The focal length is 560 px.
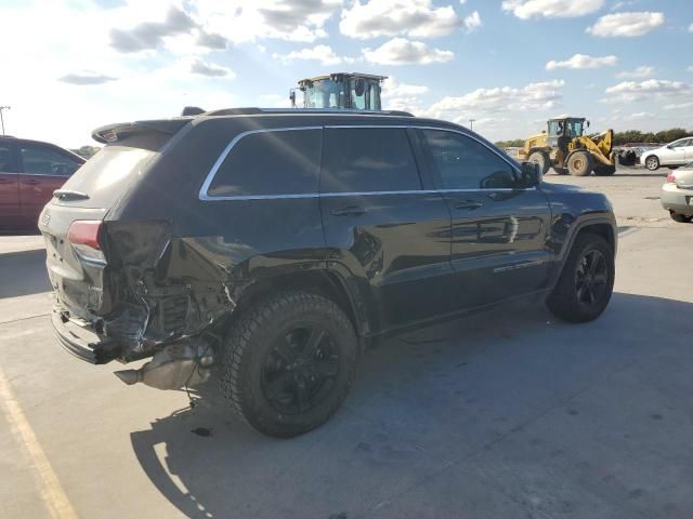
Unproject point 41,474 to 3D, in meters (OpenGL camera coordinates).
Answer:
(-1.64, -1.15, -3.01)

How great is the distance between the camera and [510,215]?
14.3ft

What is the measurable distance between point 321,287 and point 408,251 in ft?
2.13

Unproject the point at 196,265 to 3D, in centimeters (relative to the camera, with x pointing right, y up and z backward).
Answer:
(-77, -3, -286)

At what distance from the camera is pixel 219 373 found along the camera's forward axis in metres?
3.10

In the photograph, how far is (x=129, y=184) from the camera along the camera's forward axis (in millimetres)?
2922

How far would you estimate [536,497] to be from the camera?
2.63 metres

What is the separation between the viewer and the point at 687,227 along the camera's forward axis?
33.9 ft

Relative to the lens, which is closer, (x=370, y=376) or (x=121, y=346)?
(x=121, y=346)

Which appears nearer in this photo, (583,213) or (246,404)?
(246,404)

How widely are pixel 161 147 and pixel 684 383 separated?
3674 millimetres

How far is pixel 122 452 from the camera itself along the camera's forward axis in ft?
10.5

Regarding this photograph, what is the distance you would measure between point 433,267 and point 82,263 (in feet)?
7.17

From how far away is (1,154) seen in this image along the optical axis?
29.2ft

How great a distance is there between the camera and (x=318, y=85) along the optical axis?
56.5ft

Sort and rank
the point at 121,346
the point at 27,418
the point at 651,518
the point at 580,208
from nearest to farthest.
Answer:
the point at 651,518 < the point at 121,346 < the point at 27,418 < the point at 580,208

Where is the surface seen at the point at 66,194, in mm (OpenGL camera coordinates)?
(-1686, 395, -3373)

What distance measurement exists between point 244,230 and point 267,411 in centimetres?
102

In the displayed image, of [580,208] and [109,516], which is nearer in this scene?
[109,516]

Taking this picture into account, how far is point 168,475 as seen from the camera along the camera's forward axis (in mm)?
2961

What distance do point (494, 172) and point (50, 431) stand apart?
360 cm

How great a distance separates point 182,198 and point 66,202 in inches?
36.2

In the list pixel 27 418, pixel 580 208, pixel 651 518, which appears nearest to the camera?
pixel 651 518
